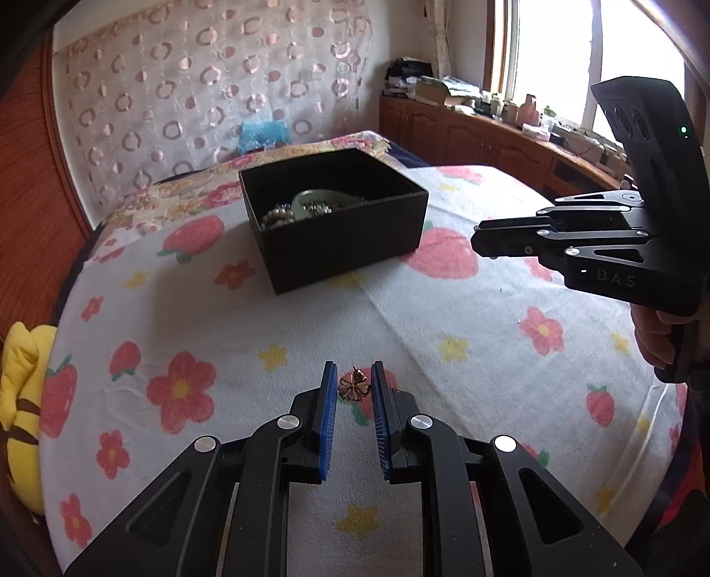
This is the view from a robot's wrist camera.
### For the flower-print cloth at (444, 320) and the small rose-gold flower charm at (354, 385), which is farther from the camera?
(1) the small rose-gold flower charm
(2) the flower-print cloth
(2)

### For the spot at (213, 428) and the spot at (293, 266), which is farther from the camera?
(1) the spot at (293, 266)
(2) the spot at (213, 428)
(1)

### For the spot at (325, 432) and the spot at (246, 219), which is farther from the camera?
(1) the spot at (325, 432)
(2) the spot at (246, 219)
(2)

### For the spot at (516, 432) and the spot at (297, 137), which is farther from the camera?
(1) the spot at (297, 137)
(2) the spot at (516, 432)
(1)

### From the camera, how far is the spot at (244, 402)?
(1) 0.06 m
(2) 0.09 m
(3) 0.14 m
(3)

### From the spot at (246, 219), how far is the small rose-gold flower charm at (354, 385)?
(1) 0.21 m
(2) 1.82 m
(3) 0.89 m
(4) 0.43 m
(1)

